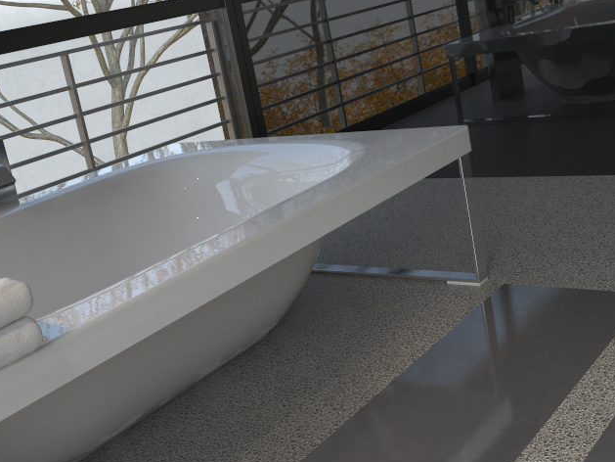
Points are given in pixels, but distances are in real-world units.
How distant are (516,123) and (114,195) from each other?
1847mm

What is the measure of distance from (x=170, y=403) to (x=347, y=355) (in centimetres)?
51

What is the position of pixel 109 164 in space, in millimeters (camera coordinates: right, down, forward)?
(-1619, -537, 6983)

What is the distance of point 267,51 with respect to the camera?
4.56 metres

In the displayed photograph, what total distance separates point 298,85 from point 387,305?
2.04 meters

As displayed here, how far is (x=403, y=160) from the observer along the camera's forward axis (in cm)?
240

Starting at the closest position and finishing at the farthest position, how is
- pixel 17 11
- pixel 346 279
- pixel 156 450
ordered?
pixel 156 450
pixel 346 279
pixel 17 11

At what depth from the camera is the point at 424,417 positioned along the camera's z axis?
206cm

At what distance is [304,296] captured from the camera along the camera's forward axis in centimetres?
298

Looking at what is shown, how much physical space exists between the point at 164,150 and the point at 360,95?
4.27 ft

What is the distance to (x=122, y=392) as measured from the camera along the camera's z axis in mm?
2016

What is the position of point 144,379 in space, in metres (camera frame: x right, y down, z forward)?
(-0.39, 0.35, 2.07)

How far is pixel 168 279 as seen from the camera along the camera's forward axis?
1733mm

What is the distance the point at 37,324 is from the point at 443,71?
290 cm

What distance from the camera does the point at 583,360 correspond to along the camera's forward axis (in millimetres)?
2186

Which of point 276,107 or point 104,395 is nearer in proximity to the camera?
point 104,395

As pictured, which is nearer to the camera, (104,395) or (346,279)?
(104,395)

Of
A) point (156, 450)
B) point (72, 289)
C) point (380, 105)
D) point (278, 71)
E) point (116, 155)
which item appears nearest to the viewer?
point (156, 450)

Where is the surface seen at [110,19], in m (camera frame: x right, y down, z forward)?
(-0.92, -0.99, 3.97)

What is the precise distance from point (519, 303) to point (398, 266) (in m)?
0.59

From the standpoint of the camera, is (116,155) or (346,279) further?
(116,155)

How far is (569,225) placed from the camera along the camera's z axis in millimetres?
3178

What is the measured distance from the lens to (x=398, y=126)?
4240mm
